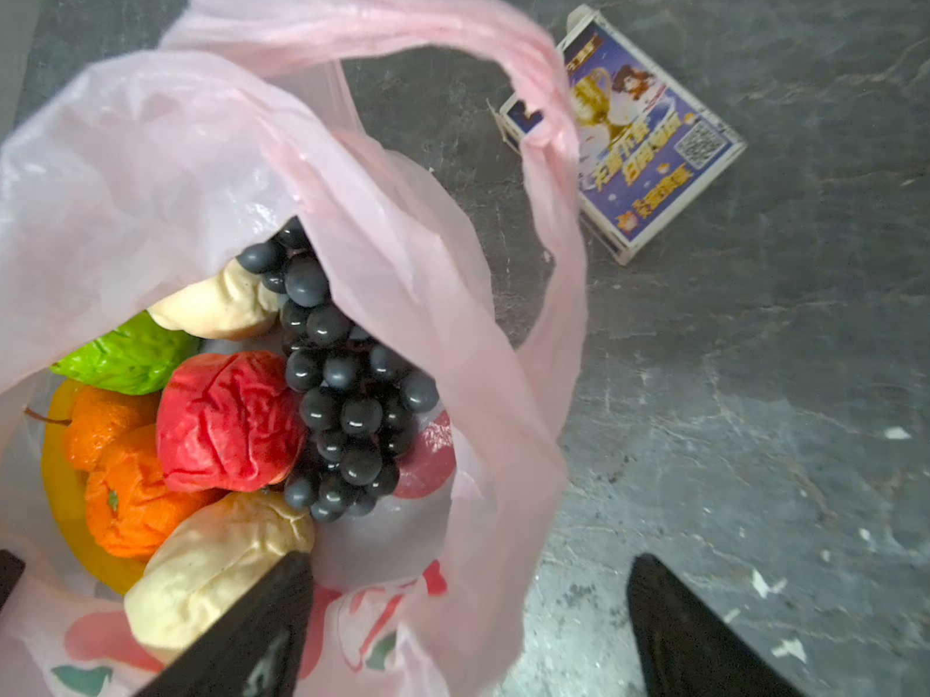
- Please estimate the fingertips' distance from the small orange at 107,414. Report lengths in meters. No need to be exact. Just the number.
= 0.25
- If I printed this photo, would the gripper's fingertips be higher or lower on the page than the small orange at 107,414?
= lower
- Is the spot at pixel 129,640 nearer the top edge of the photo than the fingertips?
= no
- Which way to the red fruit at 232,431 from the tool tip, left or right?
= left
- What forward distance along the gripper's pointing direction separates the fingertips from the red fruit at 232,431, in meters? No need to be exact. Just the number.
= 0.08
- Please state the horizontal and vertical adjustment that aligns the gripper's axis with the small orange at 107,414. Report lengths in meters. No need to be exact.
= left by 0.21 and down by 0.05
